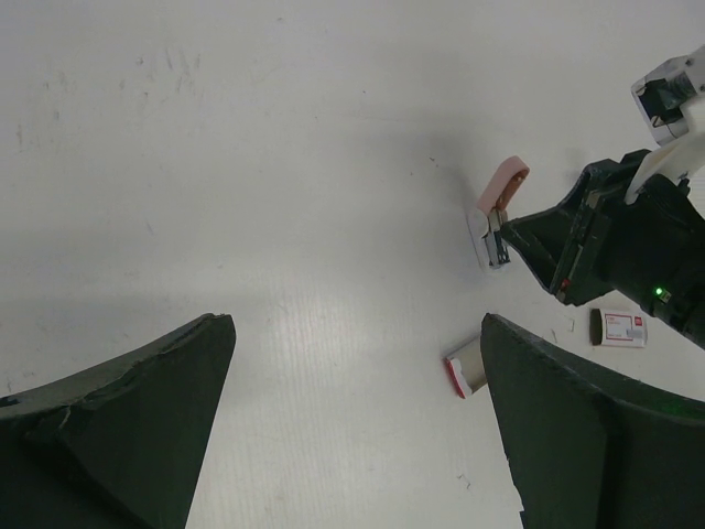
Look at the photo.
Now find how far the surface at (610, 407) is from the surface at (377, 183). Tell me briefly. About 32.0 centimetres apart.
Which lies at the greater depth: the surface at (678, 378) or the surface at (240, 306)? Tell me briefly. The surface at (678, 378), I'd say.
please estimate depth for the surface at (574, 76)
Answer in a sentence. The depth is 48.3 centimetres.
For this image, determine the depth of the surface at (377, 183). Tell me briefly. Maybe 37.5 centimetres.
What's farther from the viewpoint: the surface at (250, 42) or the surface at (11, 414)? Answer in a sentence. The surface at (250, 42) is the farther one.
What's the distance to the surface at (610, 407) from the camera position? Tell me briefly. 7.1 centimetres.
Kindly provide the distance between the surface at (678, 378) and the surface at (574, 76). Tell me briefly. Around 37.1 centimetres.
